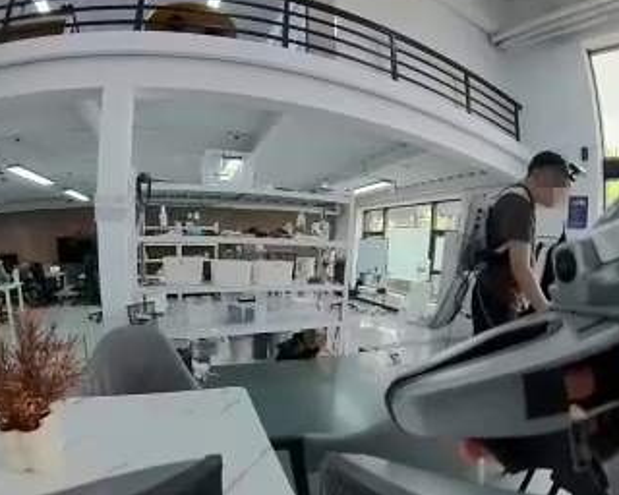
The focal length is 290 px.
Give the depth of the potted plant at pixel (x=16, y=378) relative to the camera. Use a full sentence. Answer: From the lens, the potted plant at pixel (x=16, y=378) is about 0.232 metres away.
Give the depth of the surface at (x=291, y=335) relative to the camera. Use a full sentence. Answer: From the lens, the surface at (x=291, y=335) is about 2.963 metres away.
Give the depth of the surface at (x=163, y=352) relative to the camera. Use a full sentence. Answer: From the lens, the surface at (x=163, y=352) is about 0.847 metres away.
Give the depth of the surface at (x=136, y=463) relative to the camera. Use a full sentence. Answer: From the lens, the surface at (x=136, y=463) is about 0.320 metres away.
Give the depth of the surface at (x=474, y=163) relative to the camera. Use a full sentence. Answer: From the lens, the surface at (x=474, y=163) is about 3.612 metres away.
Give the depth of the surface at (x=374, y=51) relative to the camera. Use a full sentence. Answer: From the lens, the surface at (x=374, y=51) is about 3.084 metres away.
